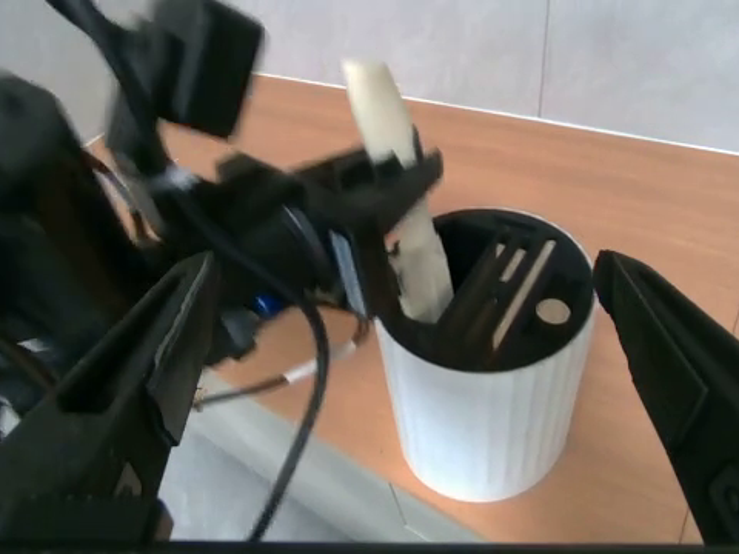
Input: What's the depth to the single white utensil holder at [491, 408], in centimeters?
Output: 33.8 cm
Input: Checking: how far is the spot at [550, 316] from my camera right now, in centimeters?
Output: 34.5 cm
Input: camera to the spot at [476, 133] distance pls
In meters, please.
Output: 0.805 m
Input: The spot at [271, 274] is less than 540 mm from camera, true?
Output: Yes
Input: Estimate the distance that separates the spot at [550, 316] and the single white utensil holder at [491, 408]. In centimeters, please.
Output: 7.5 cm
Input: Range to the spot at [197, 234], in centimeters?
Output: 24.0 cm
